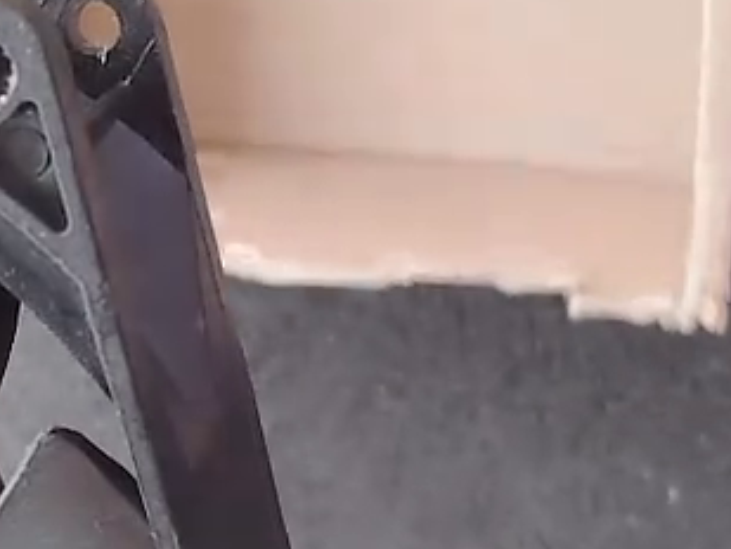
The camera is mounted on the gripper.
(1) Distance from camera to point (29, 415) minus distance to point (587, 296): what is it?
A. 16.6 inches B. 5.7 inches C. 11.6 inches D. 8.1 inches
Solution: B. 5.7 inches
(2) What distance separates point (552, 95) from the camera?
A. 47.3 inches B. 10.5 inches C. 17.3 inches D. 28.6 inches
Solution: B. 10.5 inches
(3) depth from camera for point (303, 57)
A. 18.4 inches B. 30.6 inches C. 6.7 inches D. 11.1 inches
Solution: D. 11.1 inches
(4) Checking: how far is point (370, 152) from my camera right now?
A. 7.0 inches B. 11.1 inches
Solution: B. 11.1 inches
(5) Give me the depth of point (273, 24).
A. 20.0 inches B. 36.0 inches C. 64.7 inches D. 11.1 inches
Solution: D. 11.1 inches
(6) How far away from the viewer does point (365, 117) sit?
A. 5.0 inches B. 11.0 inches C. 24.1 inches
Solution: B. 11.0 inches
